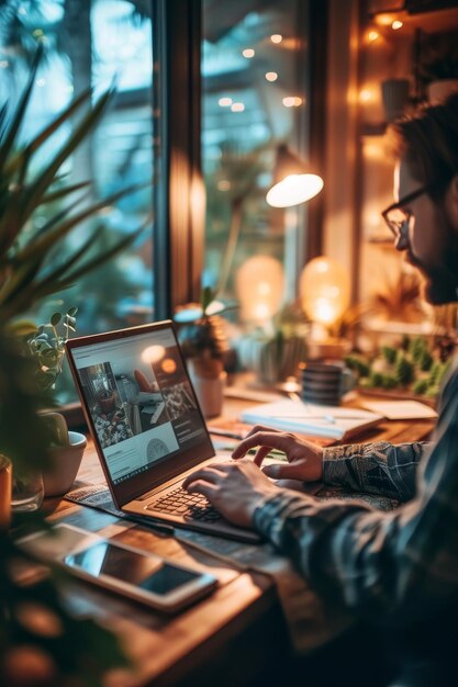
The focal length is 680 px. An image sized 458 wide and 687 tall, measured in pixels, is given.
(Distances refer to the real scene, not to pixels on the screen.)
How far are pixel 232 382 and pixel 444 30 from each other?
1451 mm

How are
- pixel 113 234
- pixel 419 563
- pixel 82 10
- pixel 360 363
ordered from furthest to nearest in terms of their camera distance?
pixel 113 234 → pixel 360 363 → pixel 82 10 → pixel 419 563

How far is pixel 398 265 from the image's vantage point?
269 centimetres

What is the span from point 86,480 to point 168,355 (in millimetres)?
294

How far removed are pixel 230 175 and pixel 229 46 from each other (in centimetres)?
50

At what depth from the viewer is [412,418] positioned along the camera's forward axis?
184 centimetres

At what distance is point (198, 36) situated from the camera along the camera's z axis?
6.34ft

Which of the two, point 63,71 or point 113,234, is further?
point 113,234

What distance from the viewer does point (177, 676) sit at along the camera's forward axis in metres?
0.74

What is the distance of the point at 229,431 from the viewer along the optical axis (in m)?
1.64

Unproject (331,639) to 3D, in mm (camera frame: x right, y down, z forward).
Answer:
(135, 392, 906)

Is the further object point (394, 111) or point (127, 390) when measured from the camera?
point (394, 111)

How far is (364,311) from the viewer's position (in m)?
2.71

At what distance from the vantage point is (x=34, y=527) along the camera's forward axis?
62 centimetres

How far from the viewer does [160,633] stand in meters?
0.79

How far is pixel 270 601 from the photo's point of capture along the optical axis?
0.91 m

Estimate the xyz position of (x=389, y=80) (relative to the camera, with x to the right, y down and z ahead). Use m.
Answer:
(0.54, -0.89, 2.31)

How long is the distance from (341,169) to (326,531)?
80.9 inches

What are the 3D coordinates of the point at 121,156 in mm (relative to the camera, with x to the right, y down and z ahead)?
(-415, -722, 2635)

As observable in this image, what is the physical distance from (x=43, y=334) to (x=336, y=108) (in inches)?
74.8

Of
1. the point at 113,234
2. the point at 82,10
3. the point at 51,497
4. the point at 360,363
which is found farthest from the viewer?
the point at 113,234

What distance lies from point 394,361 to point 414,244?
1022 mm

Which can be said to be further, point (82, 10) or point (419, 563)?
point (82, 10)
